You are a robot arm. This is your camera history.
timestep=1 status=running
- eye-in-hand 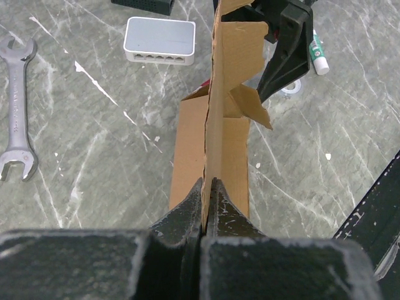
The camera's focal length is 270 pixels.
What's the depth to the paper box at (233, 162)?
Approximately 35.9 centimetres
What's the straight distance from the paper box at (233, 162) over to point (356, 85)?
Approximately 25.7 centimetres
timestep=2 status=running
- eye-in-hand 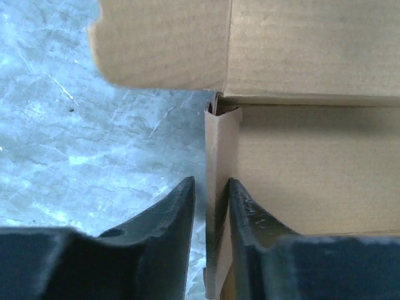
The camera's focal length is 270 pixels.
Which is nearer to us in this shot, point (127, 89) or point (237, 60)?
Point (237, 60)
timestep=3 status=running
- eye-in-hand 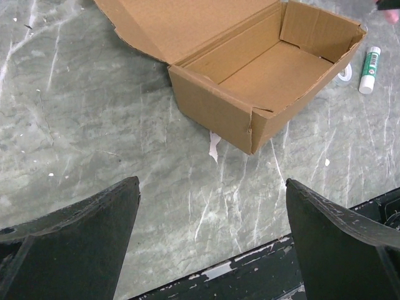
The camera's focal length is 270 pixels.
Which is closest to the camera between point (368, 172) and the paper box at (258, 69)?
The paper box at (258, 69)
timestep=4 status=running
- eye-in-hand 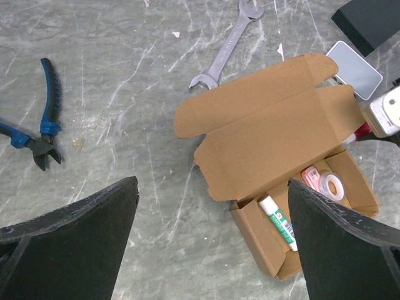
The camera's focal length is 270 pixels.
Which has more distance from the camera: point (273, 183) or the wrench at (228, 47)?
The wrench at (228, 47)
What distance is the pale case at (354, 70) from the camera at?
Approximately 43.9 centimetres
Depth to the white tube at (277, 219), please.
Approximately 35.6 centimetres
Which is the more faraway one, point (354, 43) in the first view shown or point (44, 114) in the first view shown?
Point (354, 43) in the first view shown
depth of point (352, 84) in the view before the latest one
Approximately 40.3 centimetres
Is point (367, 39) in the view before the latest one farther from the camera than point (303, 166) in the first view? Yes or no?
Yes
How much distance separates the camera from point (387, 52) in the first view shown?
Approximately 45.8 centimetres
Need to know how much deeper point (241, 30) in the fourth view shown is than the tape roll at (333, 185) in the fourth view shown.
Approximately 6.2 centimetres
